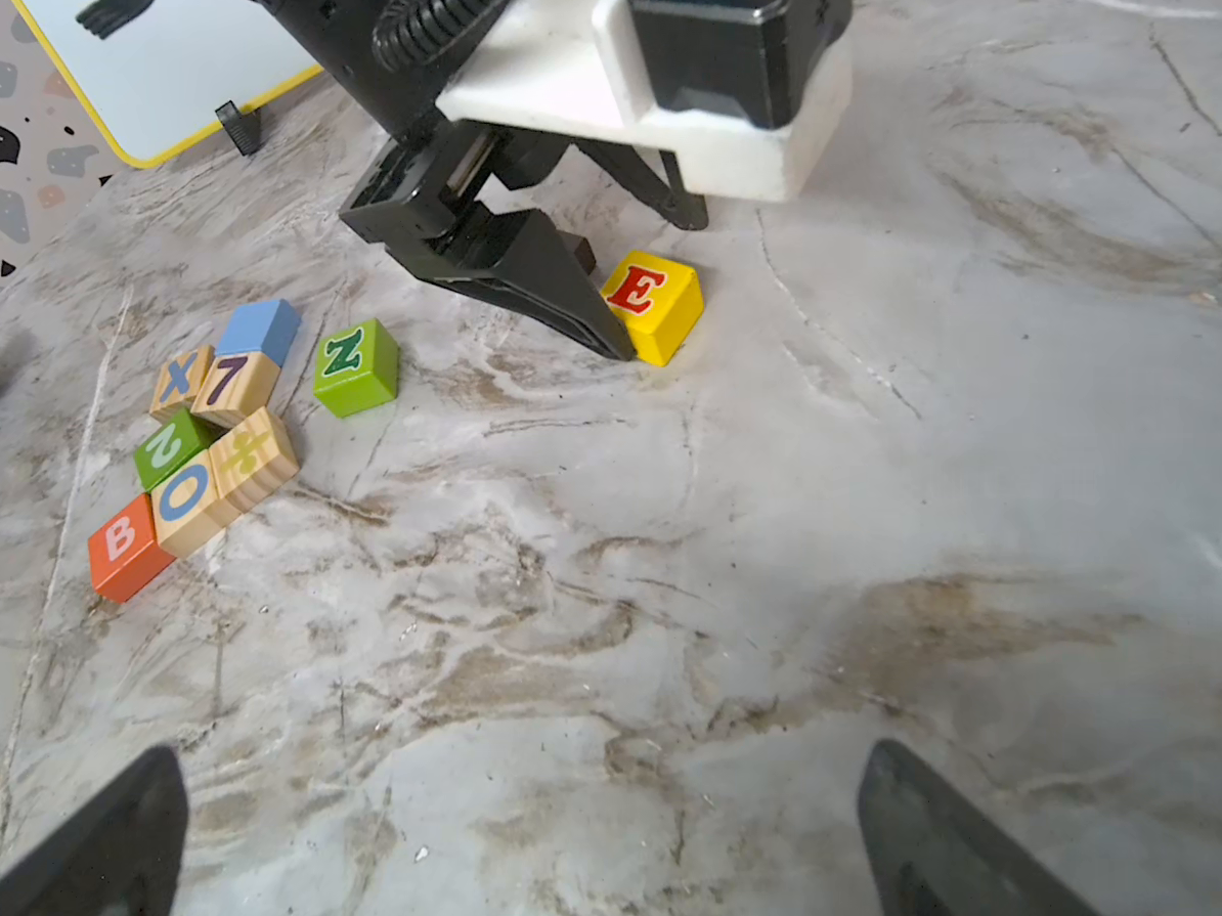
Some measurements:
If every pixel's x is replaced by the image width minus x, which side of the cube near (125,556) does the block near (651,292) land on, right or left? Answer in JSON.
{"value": "left"}

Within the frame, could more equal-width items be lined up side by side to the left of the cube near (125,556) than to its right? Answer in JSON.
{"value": "no"}

